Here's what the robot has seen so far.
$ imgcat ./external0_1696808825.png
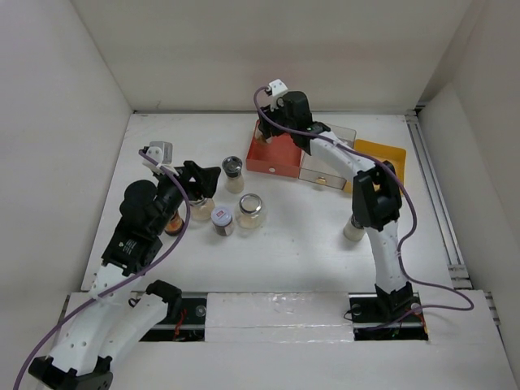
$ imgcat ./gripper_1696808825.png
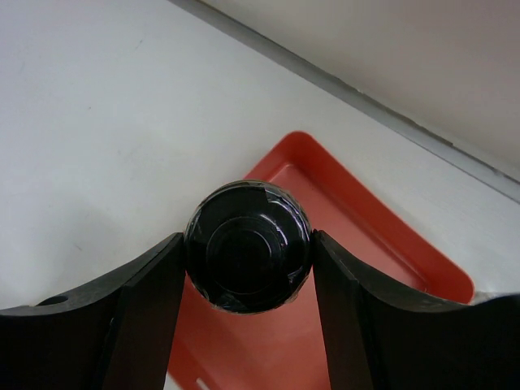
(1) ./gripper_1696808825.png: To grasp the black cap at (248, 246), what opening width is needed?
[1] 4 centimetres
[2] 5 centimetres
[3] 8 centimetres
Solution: 2
